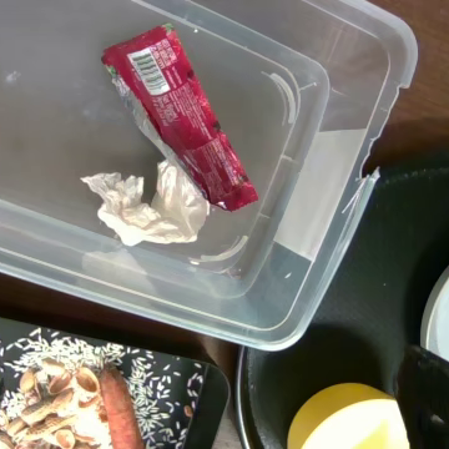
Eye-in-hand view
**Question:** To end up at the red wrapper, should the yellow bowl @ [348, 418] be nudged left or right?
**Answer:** left

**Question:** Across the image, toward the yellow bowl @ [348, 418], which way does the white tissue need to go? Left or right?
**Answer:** right

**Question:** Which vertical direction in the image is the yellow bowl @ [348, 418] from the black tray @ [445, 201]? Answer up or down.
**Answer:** down

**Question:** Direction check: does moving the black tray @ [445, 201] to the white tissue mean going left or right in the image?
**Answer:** left

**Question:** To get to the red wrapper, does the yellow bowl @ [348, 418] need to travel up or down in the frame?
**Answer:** up

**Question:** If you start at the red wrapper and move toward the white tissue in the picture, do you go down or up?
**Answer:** down

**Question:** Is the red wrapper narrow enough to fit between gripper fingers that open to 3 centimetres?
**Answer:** No

